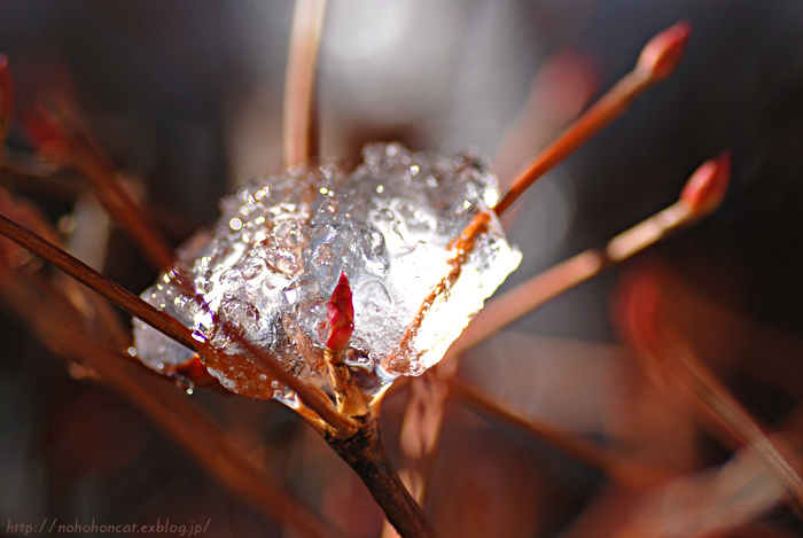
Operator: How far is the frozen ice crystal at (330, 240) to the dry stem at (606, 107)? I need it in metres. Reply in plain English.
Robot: The estimated distance from the dry stem at (606, 107) to the frozen ice crystal at (330, 240) is 0.029 metres.
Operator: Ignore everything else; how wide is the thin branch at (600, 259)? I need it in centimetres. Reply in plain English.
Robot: The true width of the thin branch at (600, 259) is 0.2 centimetres.
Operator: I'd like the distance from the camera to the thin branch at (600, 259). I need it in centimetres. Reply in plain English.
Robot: Relative to the camera, the thin branch at (600, 259) sits at a depth of 8.1 centimetres.
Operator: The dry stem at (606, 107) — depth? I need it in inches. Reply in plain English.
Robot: The z-distance from the camera to the dry stem at (606, 107) is 2.8 inches.
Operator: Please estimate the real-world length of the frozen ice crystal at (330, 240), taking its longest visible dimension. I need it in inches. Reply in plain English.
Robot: The object referred to as the frozen ice crystal at (330, 240) is roughly 1.3 inches long.
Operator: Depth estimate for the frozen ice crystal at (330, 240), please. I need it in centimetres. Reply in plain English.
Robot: The frozen ice crystal at (330, 240) lies at roughly 6.4 centimetres from the camera.
